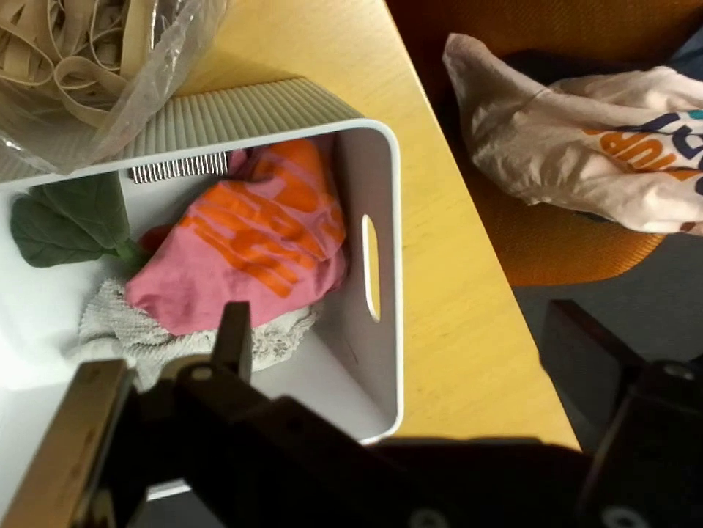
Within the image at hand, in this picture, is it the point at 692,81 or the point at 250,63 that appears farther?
the point at 692,81

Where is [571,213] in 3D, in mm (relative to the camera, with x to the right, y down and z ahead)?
(250, -57, 640)

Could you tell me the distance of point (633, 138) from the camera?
1.722ft

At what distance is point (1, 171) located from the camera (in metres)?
0.31

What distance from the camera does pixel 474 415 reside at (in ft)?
2.49

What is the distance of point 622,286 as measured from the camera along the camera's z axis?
1.86 m

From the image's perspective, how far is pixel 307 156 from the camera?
1.385 ft

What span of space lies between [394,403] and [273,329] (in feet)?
0.48

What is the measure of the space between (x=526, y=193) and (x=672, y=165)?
0.467 feet

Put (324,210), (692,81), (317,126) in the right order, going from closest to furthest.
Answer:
(317,126) → (324,210) → (692,81)

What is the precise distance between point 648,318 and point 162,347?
1.93m

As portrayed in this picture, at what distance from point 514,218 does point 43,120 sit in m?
0.54

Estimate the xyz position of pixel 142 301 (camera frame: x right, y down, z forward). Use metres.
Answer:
(-0.163, 0.030, 0.407)

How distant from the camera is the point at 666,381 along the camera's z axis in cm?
11.0

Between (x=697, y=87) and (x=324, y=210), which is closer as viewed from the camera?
(x=324, y=210)

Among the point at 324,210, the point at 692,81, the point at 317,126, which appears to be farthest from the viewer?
the point at 692,81

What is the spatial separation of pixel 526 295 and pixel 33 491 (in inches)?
72.79

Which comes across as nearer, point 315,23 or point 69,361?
point 315,23

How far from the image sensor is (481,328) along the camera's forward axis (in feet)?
2.21

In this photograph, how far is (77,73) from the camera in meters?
0.29

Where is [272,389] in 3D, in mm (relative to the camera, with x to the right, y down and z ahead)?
(-79, 126, 532)

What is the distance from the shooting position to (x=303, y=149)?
1.383 ft

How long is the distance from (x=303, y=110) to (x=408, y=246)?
25.2cm
